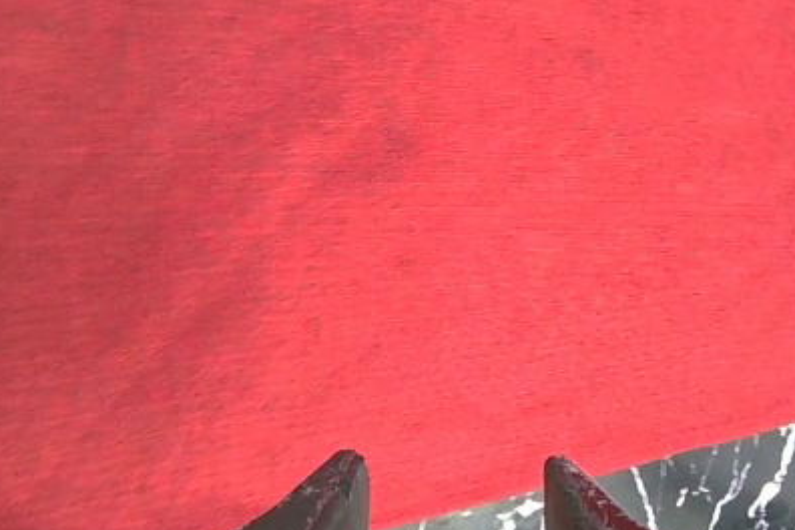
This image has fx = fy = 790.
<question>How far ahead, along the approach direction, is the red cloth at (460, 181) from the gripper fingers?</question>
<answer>roughly 126 millimeters</answer>
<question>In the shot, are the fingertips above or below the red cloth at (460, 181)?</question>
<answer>below</answer>
